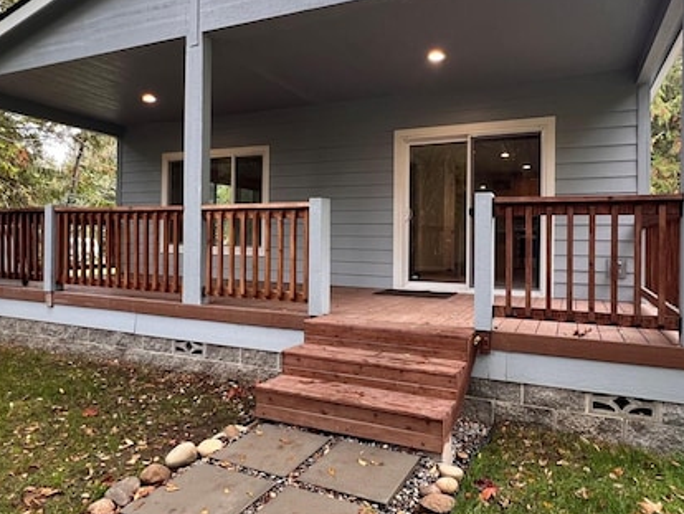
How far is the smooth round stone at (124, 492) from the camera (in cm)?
244.7
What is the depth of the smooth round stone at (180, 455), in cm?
282.0
